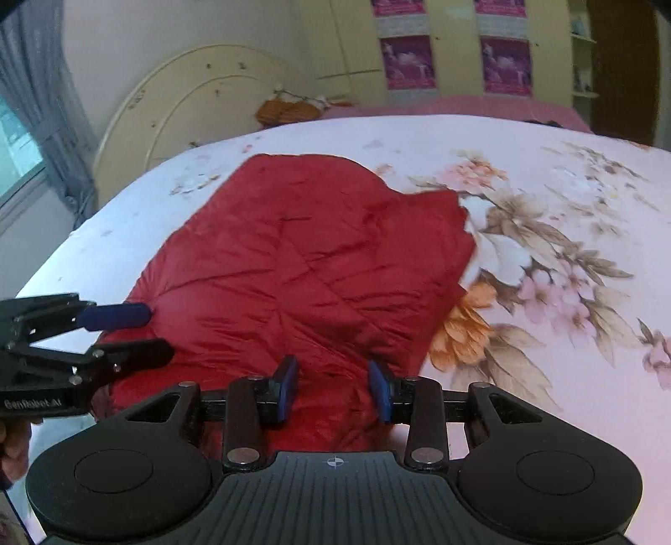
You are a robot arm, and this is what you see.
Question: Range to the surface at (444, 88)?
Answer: About 189.6 cm

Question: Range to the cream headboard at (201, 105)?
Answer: About 121.9 cm

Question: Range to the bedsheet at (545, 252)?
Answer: About 23.9 cm

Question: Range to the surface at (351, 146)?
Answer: About 49.2 cm

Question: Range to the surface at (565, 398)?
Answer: About 14.9 cm

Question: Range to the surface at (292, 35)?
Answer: About 173.8 cm

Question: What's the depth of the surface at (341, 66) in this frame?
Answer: About 200.9 cm

